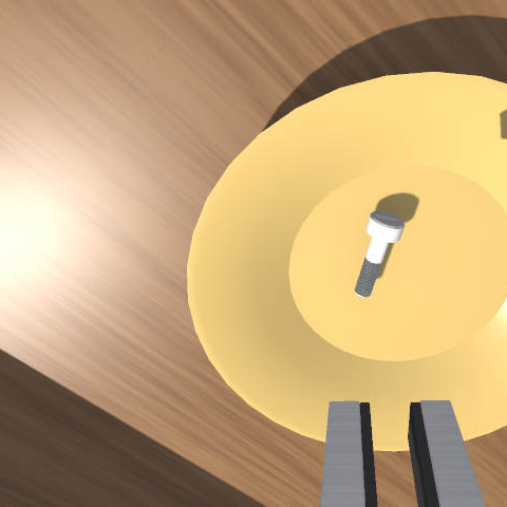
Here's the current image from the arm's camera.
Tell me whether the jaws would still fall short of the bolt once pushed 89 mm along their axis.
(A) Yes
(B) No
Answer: B
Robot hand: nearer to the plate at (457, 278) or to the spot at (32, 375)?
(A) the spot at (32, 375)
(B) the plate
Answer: B
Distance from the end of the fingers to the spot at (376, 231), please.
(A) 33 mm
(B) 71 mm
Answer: B
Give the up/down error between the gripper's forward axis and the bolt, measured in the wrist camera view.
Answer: up: 5 mm
